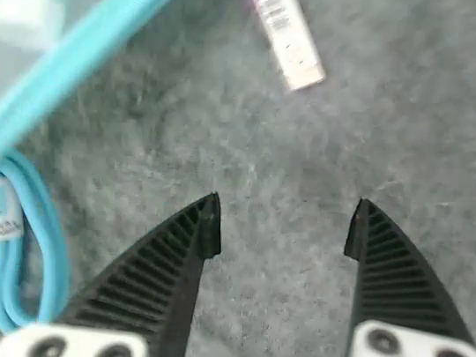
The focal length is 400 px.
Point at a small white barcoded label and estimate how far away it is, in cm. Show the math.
Pixel: (284, 21)
Opposite edges: (264, 31), (303, 15)
Span in the image = sqrt((303 - 264)**2 + (31 - 15)**2) = 42 px
Physical span ~ 2.0 cm
Depth = focal length * physical span / span in the image = 400 * 2.0 / 42 = 19.0 cm
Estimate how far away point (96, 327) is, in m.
0.08
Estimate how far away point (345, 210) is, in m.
0.20
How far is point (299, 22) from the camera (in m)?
0.19
